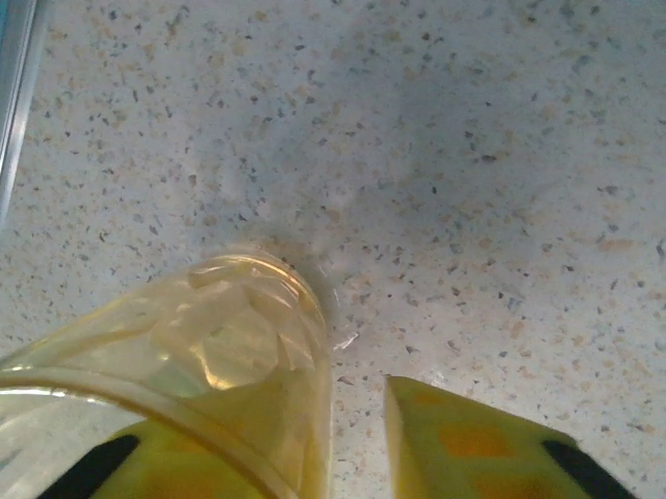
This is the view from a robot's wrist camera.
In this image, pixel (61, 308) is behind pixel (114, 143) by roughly 2.8 centimetres.
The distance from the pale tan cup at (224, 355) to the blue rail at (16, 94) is 11.3 centimetres.
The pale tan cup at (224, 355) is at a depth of 12.4 centimetres.
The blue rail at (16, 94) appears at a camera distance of 13.6 centimetres.
